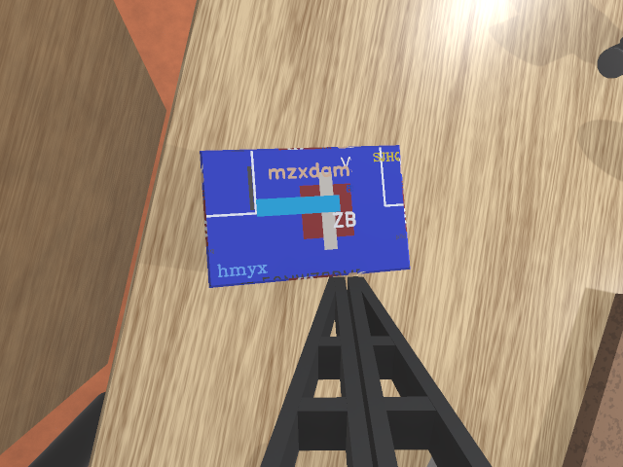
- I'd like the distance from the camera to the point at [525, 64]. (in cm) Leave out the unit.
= 27.0
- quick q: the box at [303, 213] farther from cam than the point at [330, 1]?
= No
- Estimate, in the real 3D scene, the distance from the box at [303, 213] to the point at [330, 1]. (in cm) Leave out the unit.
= 17.5
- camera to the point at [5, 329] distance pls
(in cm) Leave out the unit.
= 52.8
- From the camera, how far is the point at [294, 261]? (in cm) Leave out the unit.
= 13.7
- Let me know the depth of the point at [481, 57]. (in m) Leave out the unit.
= 0.264
